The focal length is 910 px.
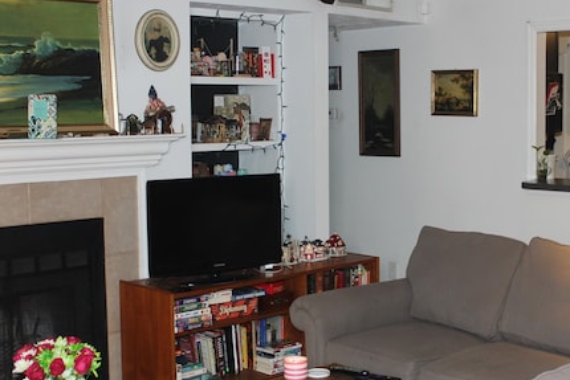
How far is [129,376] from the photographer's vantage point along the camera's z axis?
17.0 ft

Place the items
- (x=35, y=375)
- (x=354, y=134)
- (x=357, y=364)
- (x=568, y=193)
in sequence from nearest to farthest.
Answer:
(x=35, y=375)
(x=357, y=364)
(x=568, y=193)
(x=354, y=134)

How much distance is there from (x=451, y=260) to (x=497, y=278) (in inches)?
13.0

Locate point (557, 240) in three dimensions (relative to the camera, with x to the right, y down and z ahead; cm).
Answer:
(187, 35, 616)

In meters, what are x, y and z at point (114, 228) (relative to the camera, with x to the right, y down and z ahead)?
(-0.95, 0.21, 5.15)

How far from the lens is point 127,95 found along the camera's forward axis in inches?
203

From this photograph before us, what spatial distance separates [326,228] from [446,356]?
193cm

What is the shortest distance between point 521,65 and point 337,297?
2.40 meters

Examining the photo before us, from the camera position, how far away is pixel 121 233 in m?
5.18

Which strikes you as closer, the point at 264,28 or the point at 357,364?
the point at 357,364

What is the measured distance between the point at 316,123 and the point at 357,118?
1.46 meters

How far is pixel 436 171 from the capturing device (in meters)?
6.84

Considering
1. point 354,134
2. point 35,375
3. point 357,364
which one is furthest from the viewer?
point 354,134

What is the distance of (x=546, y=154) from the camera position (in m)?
6.30

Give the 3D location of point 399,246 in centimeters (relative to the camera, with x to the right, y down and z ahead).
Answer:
(90, 45, 711)

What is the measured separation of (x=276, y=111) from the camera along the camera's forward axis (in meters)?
6.21

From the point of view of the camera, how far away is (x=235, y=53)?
20.4ft

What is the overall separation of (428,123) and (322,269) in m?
1.80

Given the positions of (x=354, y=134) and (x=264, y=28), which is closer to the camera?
(x=264, y=28)

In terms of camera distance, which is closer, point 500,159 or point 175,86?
point 175,86

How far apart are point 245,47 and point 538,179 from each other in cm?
225

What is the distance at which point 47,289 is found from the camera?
16.2ft

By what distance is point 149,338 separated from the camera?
5027mm
